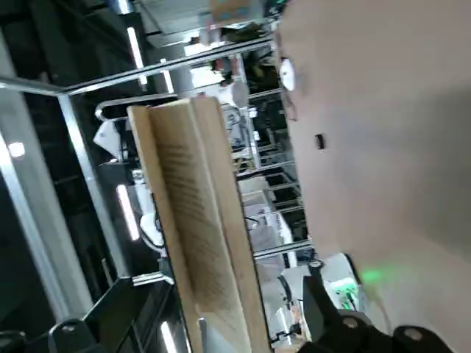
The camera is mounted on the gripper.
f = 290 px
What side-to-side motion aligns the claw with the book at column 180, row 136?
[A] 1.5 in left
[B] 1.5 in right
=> A
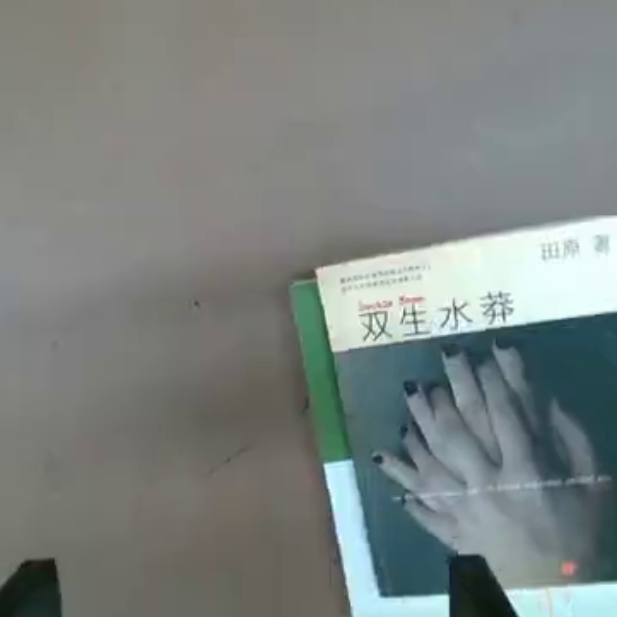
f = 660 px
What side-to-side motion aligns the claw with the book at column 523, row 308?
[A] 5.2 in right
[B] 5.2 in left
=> A
